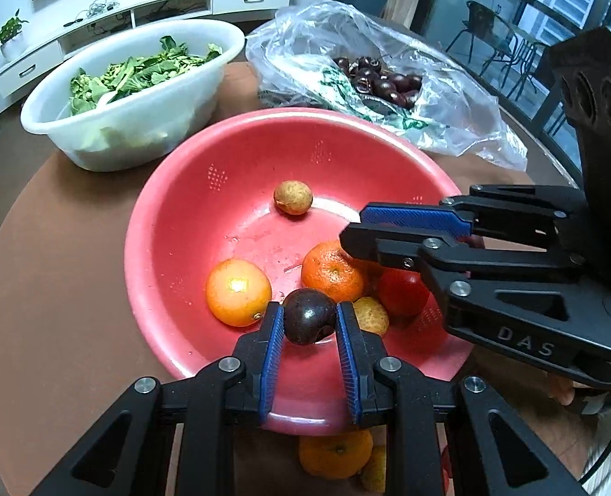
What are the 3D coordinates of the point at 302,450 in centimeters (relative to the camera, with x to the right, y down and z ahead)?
(-0.2, 10.3, 11.6)

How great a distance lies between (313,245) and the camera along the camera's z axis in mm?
201

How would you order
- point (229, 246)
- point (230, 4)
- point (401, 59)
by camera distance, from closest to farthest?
1. point (229, 246)
2. point (401, 59)
3. point (230, 4)

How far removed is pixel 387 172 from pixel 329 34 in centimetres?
18.1

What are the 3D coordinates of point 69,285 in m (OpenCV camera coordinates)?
(-0.181, 0.031, 0.158)

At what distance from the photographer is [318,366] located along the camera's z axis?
0.489 feet

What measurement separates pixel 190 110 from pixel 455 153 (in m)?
0.25

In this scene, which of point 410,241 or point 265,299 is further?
point 265,299

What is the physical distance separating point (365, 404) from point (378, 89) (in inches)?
12.25

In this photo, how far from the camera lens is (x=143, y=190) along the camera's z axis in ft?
0.45

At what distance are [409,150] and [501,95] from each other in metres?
2.42

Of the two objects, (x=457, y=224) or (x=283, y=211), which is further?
(x=283, y=211)

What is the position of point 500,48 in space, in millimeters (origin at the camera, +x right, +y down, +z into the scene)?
(1813, -1841, 1632)

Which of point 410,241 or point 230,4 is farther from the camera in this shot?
point 230,4

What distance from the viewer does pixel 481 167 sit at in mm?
288

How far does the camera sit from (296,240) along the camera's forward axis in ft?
0.66

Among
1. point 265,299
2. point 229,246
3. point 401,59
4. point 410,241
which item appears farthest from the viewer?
point 401,59

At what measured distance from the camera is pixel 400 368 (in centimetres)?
7.5

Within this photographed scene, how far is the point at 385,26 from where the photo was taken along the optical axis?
233mm

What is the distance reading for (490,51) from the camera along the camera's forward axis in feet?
5.65

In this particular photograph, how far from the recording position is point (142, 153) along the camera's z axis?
0.20m

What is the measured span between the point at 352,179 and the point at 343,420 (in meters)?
0.17

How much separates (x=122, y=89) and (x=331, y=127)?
0.669ft
